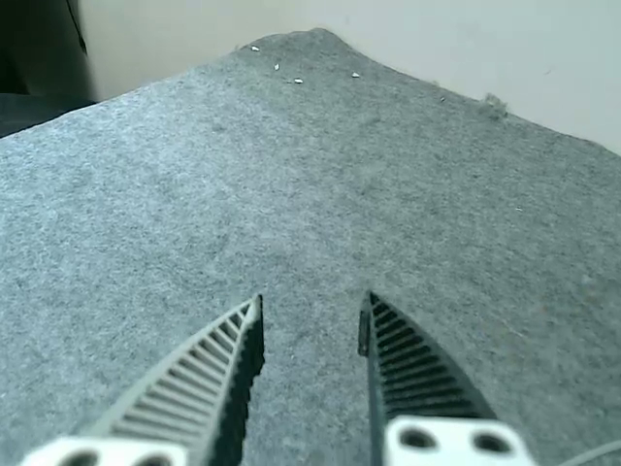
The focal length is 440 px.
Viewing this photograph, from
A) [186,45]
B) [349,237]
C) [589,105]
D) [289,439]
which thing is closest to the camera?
[289,439]

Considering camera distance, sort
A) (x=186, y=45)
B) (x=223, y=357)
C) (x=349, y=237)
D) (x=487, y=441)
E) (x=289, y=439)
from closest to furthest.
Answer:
(x=487, y=441)
(x=223, y=357)
(x=289, y=439)
(x=349, y=237)
(x=186, y=45)

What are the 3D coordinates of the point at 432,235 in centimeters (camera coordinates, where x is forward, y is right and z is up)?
(29.2, 8.3, 0.1)

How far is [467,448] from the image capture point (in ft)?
0.234

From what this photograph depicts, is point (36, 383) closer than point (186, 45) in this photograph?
Yes

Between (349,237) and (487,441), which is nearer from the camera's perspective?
(487,441)

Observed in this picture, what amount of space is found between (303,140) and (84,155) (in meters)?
0.165

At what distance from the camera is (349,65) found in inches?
16.84

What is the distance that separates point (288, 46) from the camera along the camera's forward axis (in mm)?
448

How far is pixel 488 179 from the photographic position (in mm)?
330

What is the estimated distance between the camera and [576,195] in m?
0.322

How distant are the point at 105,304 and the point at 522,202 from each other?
284mm

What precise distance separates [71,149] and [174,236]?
124 millimetres

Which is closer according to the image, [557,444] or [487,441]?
[487,441]

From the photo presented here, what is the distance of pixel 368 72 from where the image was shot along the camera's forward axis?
42.1cm

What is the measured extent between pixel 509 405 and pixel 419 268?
3.51 inches

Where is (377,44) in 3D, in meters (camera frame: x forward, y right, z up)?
(0.441, 0.070, 0.193)

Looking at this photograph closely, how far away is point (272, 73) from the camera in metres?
0.414

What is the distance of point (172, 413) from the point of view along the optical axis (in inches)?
3.47

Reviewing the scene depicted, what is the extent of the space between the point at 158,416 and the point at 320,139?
29.2 centimetres

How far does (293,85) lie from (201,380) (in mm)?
349

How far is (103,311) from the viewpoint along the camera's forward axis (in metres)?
0.247

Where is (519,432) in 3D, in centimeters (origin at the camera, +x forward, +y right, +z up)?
(21.3, 10.3, -9.5)
